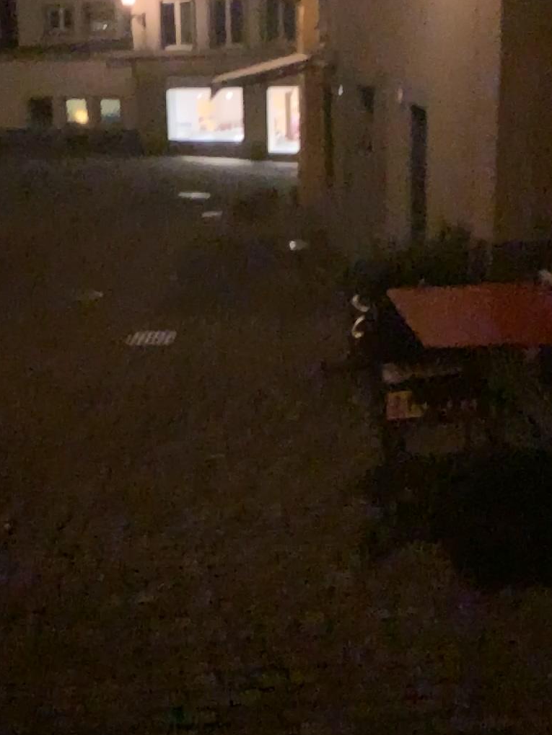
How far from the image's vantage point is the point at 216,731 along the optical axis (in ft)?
10.3

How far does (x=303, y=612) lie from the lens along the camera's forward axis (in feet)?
12.8

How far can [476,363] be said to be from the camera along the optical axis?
4.63 meters

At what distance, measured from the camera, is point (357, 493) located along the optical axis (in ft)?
16.4

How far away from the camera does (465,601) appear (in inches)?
156

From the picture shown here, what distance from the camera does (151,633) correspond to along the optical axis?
377cm

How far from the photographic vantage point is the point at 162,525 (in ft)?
15.4
